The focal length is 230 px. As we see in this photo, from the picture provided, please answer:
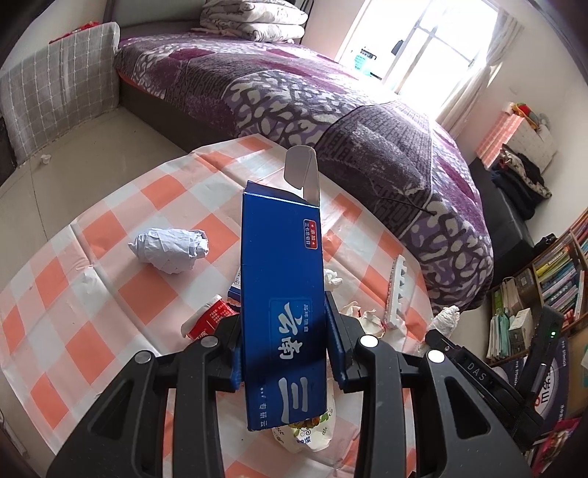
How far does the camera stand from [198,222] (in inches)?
11.42

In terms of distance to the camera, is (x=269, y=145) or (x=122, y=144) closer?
(x=269, y=145)

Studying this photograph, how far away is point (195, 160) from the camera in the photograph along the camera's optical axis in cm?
34.6

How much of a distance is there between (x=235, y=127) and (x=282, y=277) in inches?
21.07

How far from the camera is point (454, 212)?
404 mm

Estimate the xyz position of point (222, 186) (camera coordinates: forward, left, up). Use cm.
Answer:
(32.9, 10.2, 8.6)

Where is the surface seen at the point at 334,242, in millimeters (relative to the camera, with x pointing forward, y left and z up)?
(340, -69, 2)

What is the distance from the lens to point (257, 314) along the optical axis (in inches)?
3.33

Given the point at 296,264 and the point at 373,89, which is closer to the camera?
the point at 296,264

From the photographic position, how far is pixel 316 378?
0.288ft

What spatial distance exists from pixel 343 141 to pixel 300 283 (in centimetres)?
41.2

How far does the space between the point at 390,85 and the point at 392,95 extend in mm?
934

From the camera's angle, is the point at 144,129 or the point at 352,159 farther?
the point at 144,129

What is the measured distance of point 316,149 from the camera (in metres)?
0.45

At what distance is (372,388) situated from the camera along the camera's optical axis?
5.3 cm

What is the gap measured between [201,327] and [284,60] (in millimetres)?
1031

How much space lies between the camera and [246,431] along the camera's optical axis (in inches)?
6.81
